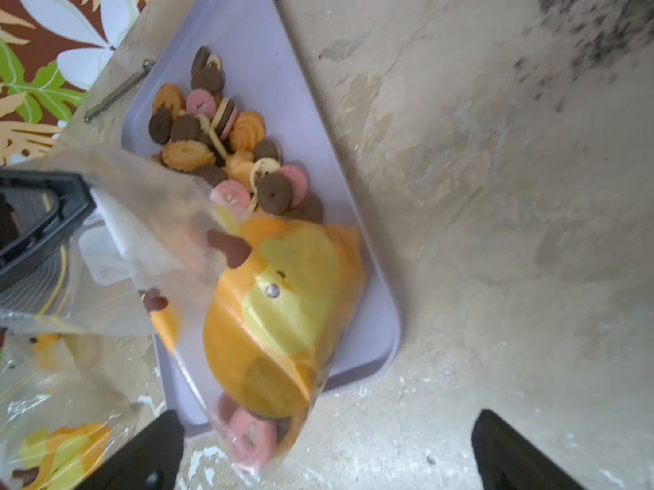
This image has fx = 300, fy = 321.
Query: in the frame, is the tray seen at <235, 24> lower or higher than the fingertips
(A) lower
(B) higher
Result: (B)
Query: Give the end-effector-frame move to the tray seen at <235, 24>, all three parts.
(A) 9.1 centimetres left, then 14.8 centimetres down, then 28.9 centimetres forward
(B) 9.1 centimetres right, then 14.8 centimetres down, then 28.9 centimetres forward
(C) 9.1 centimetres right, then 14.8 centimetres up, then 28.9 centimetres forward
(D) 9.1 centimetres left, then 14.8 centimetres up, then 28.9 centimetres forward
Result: (D)
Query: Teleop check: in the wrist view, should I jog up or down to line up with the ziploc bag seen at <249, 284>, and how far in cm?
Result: 1.5 centimetres up.
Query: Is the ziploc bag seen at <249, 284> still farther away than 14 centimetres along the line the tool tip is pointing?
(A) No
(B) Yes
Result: (A)
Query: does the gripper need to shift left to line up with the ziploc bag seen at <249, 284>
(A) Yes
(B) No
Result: (A)
